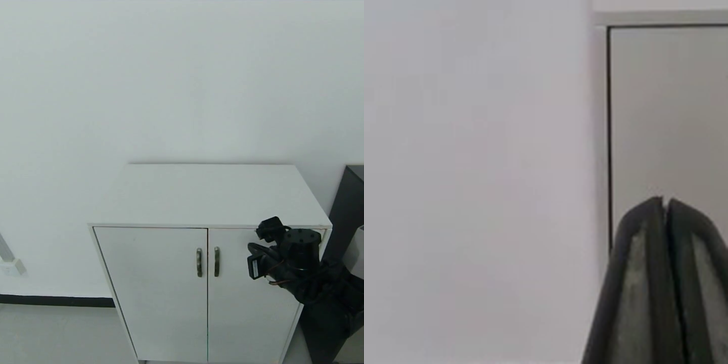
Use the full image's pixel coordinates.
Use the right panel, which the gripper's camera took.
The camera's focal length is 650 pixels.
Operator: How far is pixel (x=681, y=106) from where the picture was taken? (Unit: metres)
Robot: 0.416 metres
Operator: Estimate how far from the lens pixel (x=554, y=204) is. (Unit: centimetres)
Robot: 79.3 centimetres
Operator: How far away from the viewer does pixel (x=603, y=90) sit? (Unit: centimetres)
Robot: 40.6 centimetres
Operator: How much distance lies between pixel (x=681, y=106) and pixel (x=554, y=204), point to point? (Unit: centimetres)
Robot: 39.1 centimetres
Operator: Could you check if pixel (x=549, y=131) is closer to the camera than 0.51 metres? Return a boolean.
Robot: false
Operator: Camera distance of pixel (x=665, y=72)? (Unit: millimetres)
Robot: 404 millimetres
